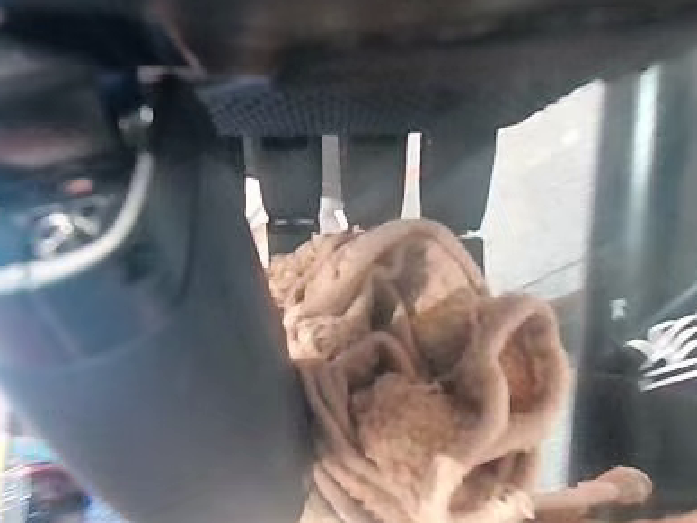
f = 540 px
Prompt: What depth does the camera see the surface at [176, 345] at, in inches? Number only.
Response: 2.6

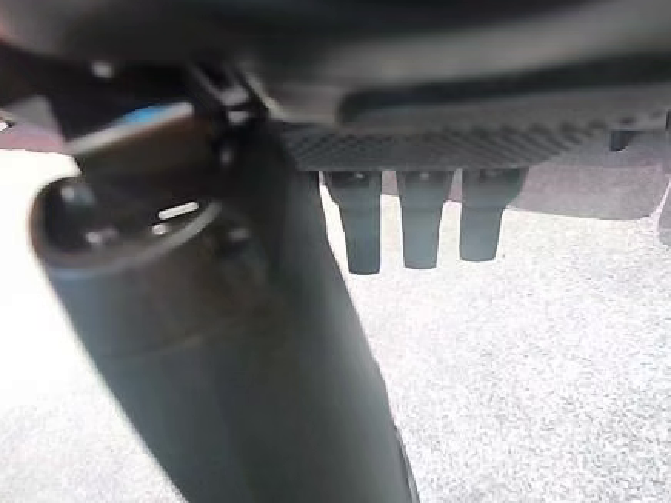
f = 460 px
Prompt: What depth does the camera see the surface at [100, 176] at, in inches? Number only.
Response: 2.5

